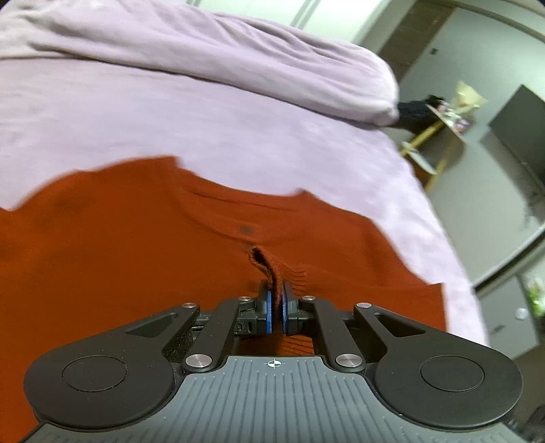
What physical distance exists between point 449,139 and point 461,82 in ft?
1.798

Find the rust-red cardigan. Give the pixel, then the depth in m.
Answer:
[119, 245], 0.190 m

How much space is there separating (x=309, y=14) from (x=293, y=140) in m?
1.742

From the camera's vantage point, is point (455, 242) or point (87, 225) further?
point (455, 242)

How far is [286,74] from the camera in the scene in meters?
0.546

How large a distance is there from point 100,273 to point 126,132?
219 mm

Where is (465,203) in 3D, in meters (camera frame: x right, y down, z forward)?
(1.532, -0.173, 1.606)

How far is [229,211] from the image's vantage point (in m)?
0.275

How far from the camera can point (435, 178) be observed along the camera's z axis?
6.182 feet

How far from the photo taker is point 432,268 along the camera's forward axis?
0.409 metres

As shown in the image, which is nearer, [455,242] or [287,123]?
[287,123]

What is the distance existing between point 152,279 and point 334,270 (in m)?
0.195

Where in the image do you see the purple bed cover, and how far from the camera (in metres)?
(204, 130), 0.370 metres

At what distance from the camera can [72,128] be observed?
252 mm

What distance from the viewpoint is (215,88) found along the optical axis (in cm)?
47.7

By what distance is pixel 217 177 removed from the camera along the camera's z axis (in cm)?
31.6

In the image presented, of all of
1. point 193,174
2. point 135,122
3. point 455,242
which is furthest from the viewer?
point 455,242

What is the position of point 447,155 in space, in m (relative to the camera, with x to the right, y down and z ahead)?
(1.507, -0.598, 1.771)

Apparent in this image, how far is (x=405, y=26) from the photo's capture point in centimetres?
240.8
